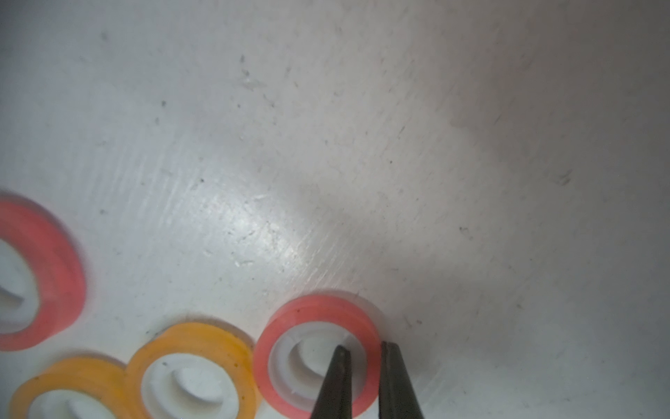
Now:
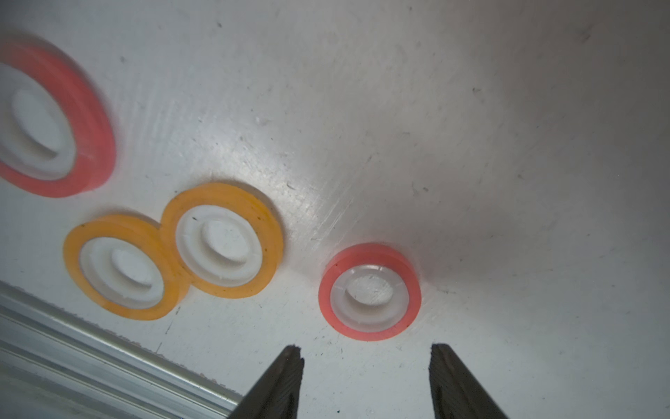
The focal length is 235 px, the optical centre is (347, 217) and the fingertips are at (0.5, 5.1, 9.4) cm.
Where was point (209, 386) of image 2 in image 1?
out of view
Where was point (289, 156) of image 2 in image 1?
[271, 295]
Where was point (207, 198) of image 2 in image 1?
[180, 346]
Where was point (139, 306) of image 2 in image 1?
out of view
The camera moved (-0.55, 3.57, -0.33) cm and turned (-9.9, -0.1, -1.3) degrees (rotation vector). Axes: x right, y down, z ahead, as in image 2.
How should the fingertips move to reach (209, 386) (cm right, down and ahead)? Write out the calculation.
In image 1: out of view, so can't triangulate
Depth by eye ≈ 15.3 cm
Right of the camera ≈ -9.1 cm
Down from the camera ≈ 10.3 cm
Offset = (right, down, depth) - fingertips = (-9.1, 10.3, 15.3) - (0.5, 5.1, 9.4) = (-9.6, 5.2, 5.9) cm
Between the fingers? no
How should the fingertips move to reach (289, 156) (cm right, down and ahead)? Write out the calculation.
In image 1: (271, 295)
Lens distortion: small
Corrected for the turn = (271, 295) rotated by (9.9, 0.1, 1.3) degrees = (273, 250)
Disparity in y = 250 - 156 = 94 px
Pixels from centre = 250 - 217 = 33 px
Depth = (focal length · move down - pixels from centre · move ahead) / disparity = (235 · 3.57 - 33 · (-0.33)) / 94 = (838.95 - (-10.89)) / 94 = 849.84 / 94 = 9.0 cm
Right of the camera = (x - centre x) · depth / focal length = (289 - 347) · 9.0 / 235 = -2.2 cm
Down from the camera = (y - centre y) · depth / focal length = (156 - 217) · 9.0 / 235 = -2.3 cm
Offset = (right, down, depth) - fingertips = (-2.2, -2.3, 9.0) - (0.5, 5.1, 9.4) = (-2.7, -7.4, -0.4) cm
Between the fingers? no
